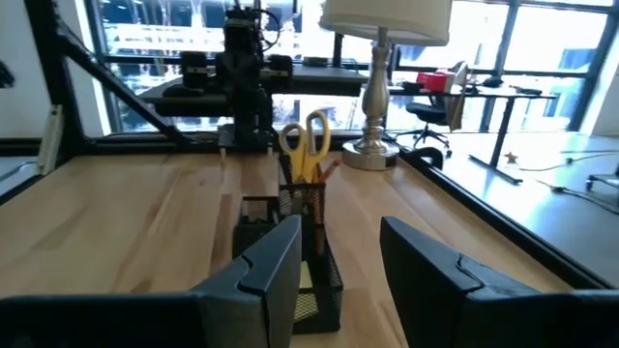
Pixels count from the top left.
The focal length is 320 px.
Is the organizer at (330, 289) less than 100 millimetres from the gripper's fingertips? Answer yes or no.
No
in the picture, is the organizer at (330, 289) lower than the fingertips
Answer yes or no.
Yes
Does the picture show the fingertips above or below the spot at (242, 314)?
Above
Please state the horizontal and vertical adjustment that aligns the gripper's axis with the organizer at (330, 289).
Right: 1 millimetre, then down: 130 millimetres
